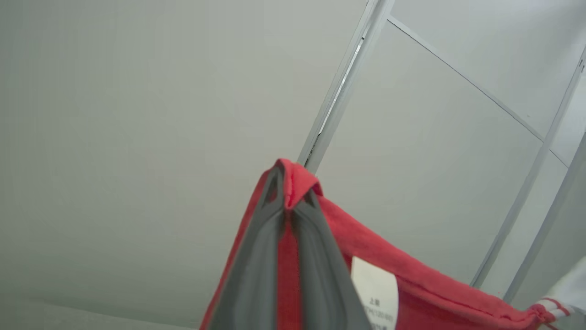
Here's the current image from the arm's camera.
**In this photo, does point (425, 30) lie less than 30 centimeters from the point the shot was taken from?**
No.

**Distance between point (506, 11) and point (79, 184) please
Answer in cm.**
138

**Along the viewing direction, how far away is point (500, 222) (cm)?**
96

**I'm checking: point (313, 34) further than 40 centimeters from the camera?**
Yes.

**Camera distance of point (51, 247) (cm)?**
55

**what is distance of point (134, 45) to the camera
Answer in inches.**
20

